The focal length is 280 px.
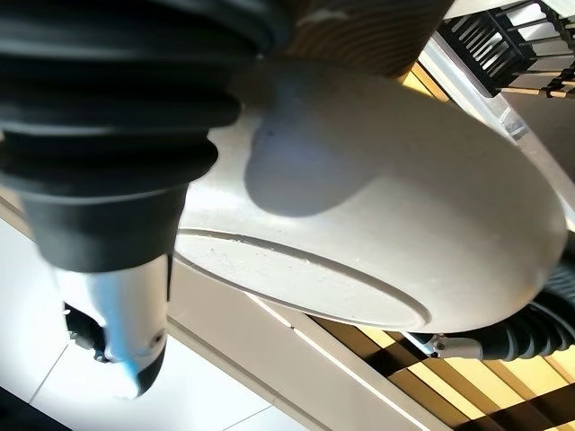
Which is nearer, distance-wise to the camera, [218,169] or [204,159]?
[204,159]

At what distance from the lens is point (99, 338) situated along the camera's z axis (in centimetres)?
7.4

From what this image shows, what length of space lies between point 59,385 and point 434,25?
3.582ft

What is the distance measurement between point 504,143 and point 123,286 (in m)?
0.110

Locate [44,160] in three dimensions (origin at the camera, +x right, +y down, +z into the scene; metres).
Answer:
(-0.040, -0.012, 0.050)

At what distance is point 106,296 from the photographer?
0.066 metres

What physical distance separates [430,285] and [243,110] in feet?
0.266

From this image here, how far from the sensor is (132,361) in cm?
8.5

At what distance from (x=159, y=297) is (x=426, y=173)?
0.253ft

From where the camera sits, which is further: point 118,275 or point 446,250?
point 446,250

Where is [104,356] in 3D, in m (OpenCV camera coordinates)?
(-0.046, 0.035, 0.079)

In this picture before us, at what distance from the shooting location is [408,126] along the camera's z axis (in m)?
0.072

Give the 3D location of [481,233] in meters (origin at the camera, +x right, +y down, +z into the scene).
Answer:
(0.060, 0.001, 0.083)

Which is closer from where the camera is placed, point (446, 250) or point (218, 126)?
point (218, 126)

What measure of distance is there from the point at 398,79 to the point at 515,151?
0.041 meters

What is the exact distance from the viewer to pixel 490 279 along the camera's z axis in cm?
9.2

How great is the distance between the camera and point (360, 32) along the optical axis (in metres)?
0.075

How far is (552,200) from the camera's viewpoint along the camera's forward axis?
0.308 ft

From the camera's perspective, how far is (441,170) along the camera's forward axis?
7.5 centimetres

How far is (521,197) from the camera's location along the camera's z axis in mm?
85

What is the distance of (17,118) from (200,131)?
3.0cm
